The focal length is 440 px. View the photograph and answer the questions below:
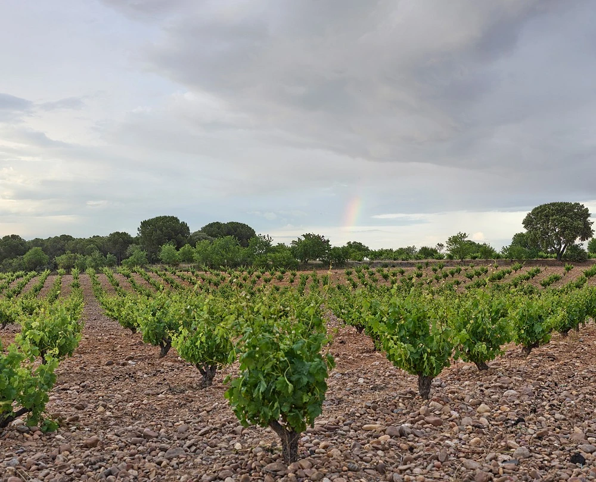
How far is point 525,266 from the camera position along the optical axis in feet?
157

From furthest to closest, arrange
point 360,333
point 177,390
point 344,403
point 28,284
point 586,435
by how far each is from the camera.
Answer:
point 28,284, point 360,333, point 177,390, point 344,403, point 586,435

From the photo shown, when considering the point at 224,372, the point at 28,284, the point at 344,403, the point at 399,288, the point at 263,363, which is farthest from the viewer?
the point at 28,284

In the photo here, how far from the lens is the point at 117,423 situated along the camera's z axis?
7324 mm

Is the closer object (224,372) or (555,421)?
(555,421)

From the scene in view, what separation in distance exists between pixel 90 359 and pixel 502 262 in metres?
47.7

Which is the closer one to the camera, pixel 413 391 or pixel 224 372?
pixel 413 391

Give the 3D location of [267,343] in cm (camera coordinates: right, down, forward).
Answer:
(-33, 109, 470)

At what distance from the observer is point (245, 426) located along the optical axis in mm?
5074

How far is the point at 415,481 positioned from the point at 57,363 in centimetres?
552

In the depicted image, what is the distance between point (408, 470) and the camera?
208 inches

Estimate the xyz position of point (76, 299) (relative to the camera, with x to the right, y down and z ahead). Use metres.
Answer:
(-10.95, 2.90, 21.83)

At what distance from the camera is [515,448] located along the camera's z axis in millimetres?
5883

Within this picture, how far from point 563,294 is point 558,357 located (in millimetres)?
7078

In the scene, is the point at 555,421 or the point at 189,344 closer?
the point at 555,421

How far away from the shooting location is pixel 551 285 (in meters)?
37.0

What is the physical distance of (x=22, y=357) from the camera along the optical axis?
651 cm

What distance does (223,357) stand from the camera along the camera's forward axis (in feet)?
30.5

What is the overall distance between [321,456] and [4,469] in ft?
12.8

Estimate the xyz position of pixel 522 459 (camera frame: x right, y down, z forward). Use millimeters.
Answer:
(2837, 2762, 5578)

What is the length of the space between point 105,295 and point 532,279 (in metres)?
36.4

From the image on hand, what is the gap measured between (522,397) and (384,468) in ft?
11.9

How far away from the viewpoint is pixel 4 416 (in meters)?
6.45
